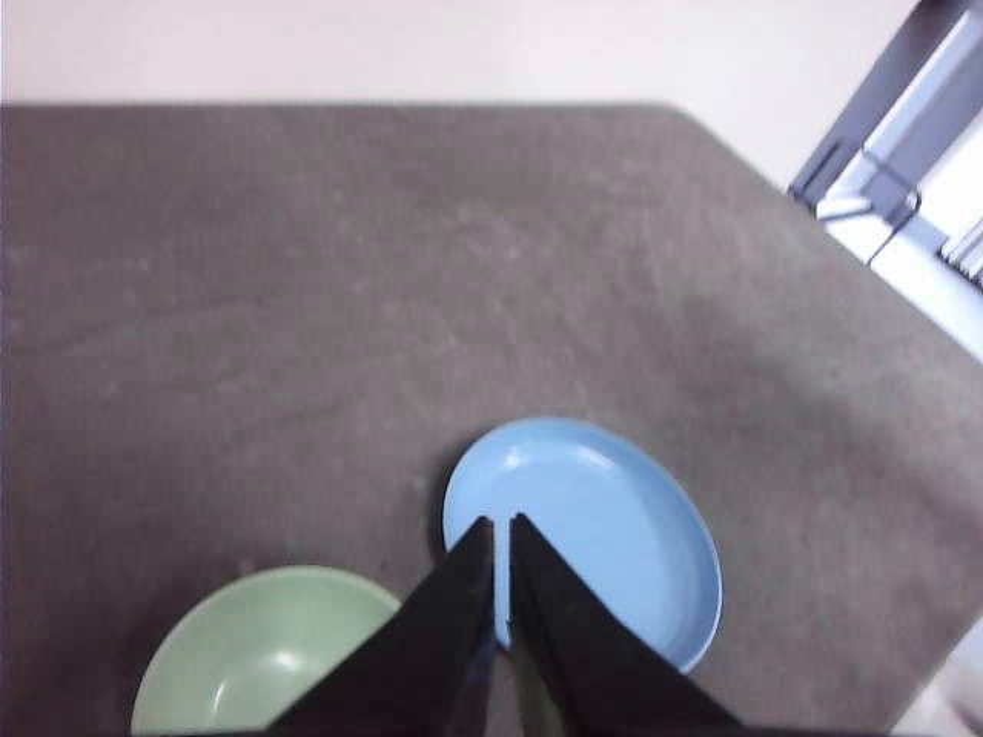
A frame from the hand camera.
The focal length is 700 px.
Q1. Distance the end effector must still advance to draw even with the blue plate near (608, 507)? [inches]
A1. I'd say 13.7 in.

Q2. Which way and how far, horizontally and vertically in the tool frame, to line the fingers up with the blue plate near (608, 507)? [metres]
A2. It's 0.078 m to the right and 0.209 m down.

